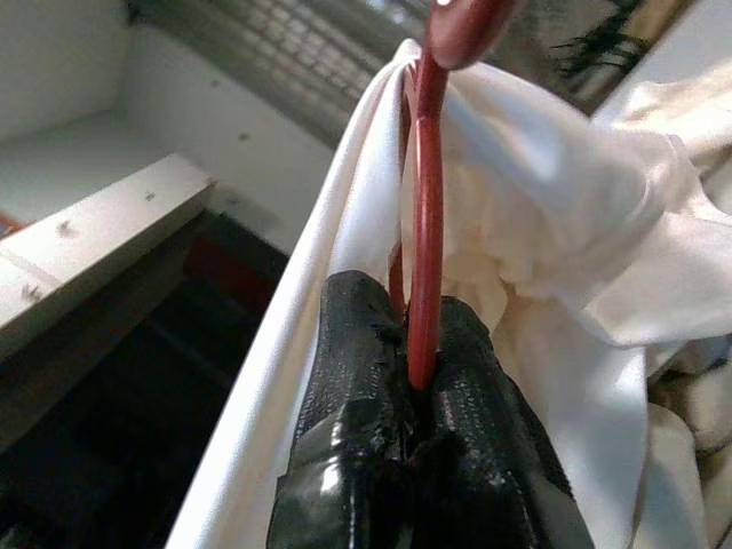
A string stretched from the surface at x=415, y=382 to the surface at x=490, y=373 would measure 0.01 m.
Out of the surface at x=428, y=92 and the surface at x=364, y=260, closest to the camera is the surface at x=428, y=92.
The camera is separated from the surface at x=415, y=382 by 0.06 m.
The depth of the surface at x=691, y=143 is 0.31 m.
